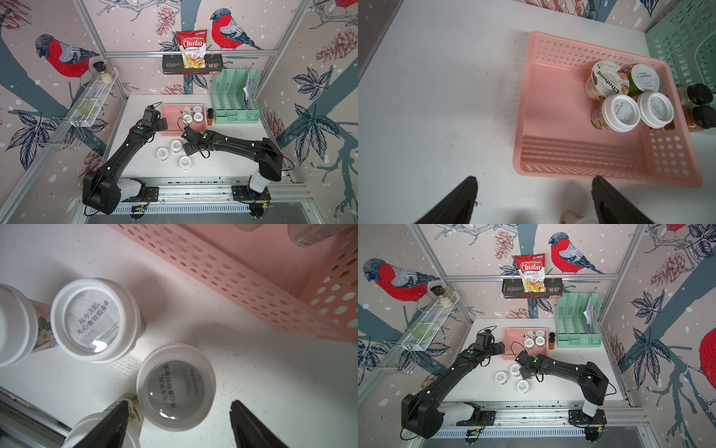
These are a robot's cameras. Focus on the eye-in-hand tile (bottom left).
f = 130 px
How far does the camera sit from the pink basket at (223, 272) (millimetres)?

119 mm

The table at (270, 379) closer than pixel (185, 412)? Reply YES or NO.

NO

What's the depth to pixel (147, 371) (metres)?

0.104 m

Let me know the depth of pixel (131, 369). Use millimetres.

181 mm

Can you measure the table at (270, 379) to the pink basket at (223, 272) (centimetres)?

16.1 cm

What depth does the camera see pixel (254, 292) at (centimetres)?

12.2 cm

